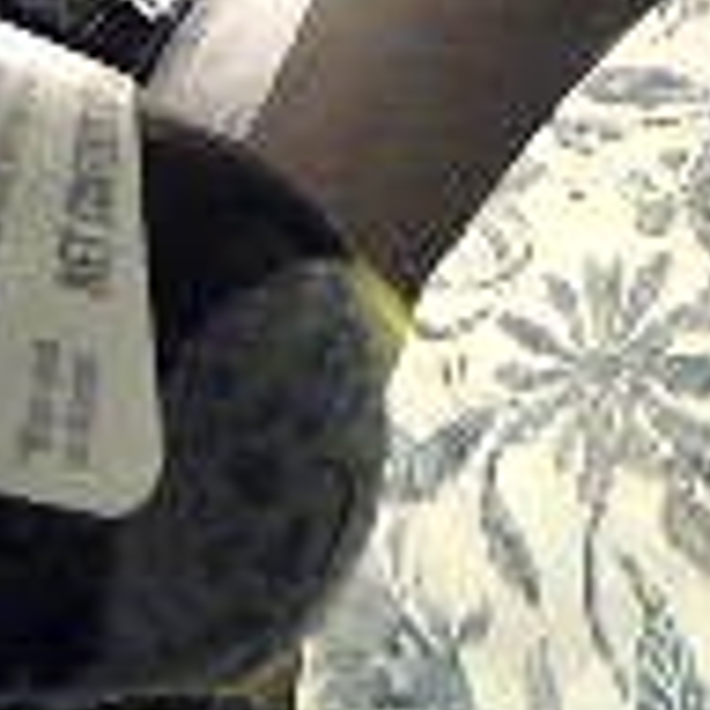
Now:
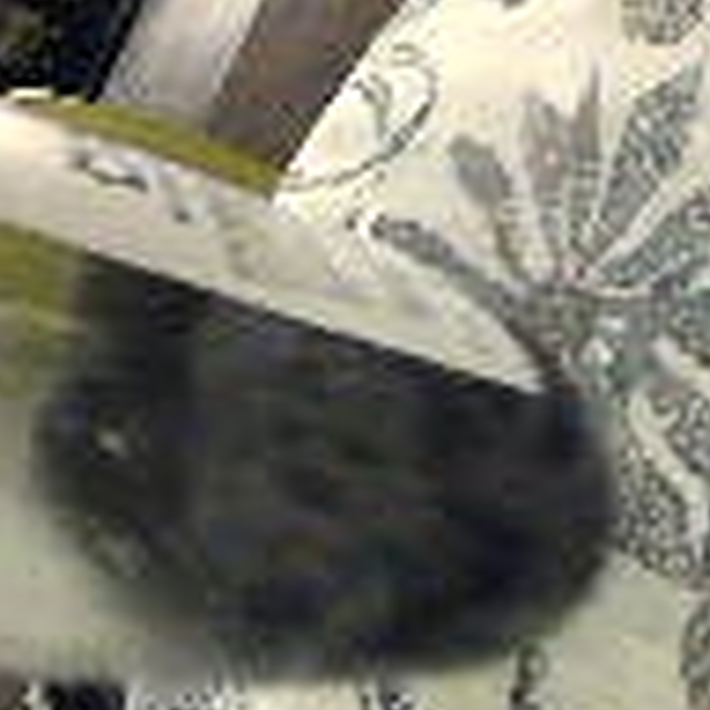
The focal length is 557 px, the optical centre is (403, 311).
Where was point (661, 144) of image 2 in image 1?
[651, 286]
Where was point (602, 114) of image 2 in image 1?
[623, 269]
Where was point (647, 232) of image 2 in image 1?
[643, 329]
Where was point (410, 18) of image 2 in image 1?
[513, 187]
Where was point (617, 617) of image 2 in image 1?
[630, 496]
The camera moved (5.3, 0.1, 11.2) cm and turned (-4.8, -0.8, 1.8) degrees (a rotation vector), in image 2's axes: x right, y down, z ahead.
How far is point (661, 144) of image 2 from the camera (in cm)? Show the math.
Match in image 1: (651, 286)
Lens distortion: too large to triangulate
Estimated depth ~ 9.3 cm
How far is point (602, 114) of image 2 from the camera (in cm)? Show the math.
Match in image 1: (623, 269)
Lens distortion: too large to triangulate
Estimated depth ~ 10.2 cm
